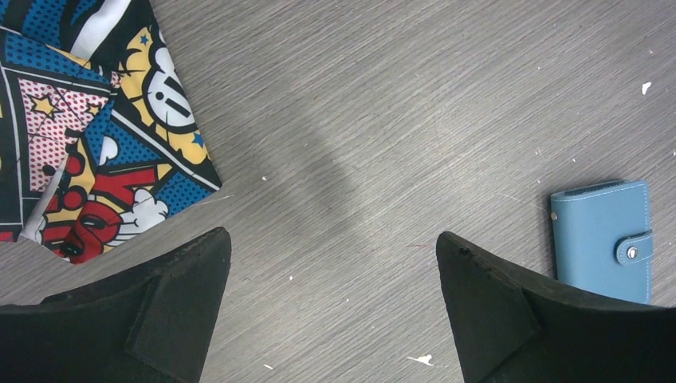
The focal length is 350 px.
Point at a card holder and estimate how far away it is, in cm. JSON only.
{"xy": [599, 211], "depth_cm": 25.5}
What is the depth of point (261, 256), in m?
0.239
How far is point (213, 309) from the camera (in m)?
0.128
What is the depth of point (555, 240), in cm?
26.7
